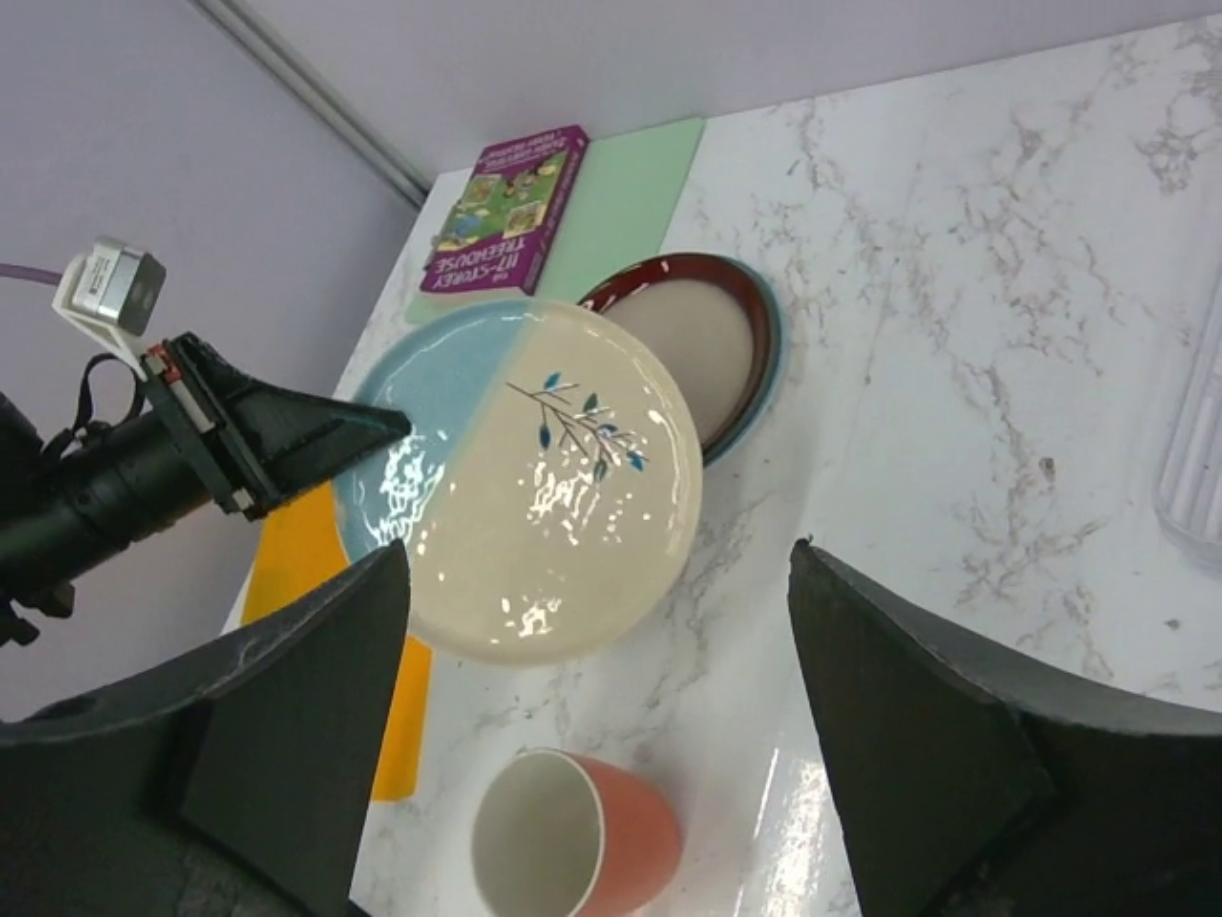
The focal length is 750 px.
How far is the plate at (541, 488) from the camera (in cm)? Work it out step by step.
Actual size ≈ 20.6 cm
Opposite edges: (481, 660), (561, 305)
Apparent size = √((561 − 481)² + (660 − 305)²) = 364 px
Depth = focal length × actual size / apparent size = 750 × 20.6 / 364 = 42.4 cm
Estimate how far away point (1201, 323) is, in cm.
39.4
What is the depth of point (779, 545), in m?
0.469
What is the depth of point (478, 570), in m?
0.420
